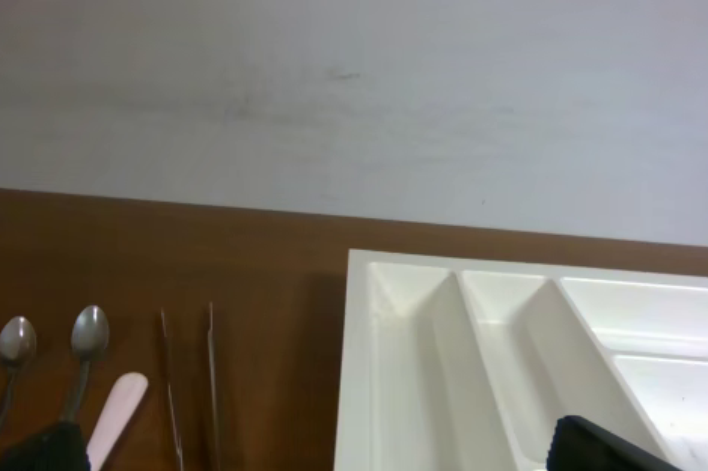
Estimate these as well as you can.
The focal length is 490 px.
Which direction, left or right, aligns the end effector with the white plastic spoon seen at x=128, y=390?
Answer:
left
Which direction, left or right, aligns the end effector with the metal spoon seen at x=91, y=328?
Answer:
left
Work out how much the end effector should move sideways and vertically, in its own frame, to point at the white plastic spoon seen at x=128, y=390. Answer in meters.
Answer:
Move the gripper 0.133 meters left and 0.147 meters down.
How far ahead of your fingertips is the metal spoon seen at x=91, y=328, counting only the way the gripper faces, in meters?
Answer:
0.244 meters forward.
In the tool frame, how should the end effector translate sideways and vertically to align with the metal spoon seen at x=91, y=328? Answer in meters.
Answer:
The in-plane displacement from the gripper axis to the metal spoon seen at x=91, y=328 amounts to 0.177 meters left and 0.131 meters down.
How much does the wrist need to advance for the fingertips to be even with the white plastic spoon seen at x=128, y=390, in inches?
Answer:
Close to 7.6 inches.
